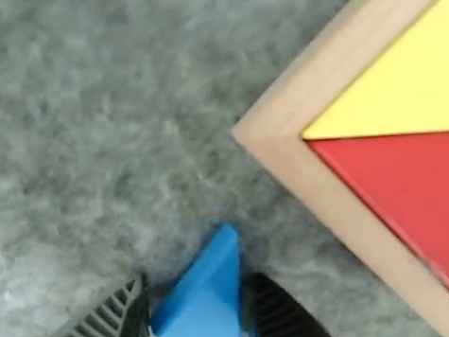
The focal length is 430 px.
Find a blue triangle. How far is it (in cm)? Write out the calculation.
Location: (207, 304)
Opposite edges: (162, 300), (240, 298)
Size in pixels = √((240 - 162)² + (300 - 298)²) = 78 px
True size ≈ 2.0 cm
Depth = focal length × true size / size in pixels = 430 × 2.0 / 78 = 11.0 cm
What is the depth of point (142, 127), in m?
0.097
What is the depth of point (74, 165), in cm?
10.0
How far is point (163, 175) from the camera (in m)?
0.102
